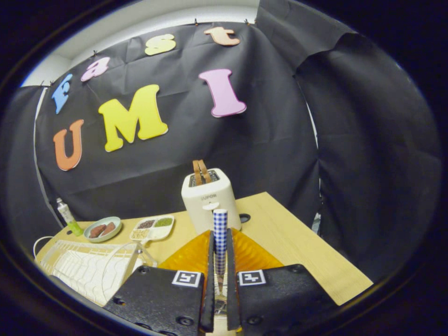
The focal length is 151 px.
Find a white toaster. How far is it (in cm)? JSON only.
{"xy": [210, 198], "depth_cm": 30.6}
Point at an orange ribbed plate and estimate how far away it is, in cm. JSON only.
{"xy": [252, 254], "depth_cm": 8.7}
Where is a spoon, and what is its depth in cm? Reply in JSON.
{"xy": [219, 238], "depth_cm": 11.7}
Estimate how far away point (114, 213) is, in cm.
60.6
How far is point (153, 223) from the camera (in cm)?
48.7
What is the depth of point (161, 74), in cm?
54.6
